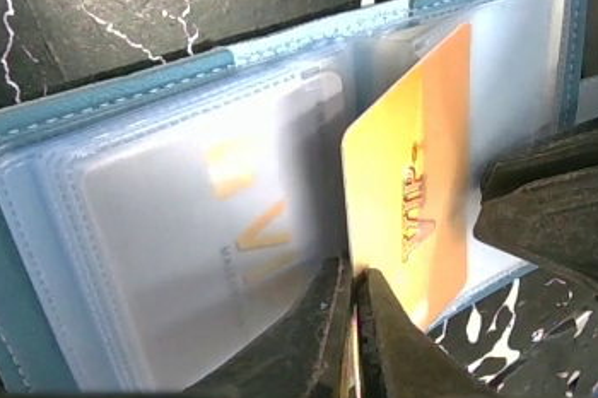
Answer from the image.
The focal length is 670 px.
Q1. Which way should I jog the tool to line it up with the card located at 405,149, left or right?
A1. Right.

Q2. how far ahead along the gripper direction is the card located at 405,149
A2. 2.1 centimetres.

